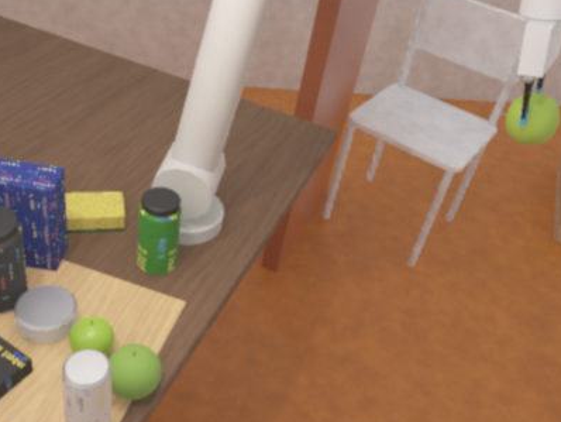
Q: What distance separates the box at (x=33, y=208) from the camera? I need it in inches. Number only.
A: 33.9
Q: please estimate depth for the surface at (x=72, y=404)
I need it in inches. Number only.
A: 26.0
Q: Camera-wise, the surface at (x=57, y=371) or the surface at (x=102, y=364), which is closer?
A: surface at (x=102, y=364)
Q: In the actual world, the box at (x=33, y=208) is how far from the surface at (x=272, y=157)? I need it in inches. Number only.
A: 22.2
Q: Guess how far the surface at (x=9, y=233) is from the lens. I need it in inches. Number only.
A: 30.8
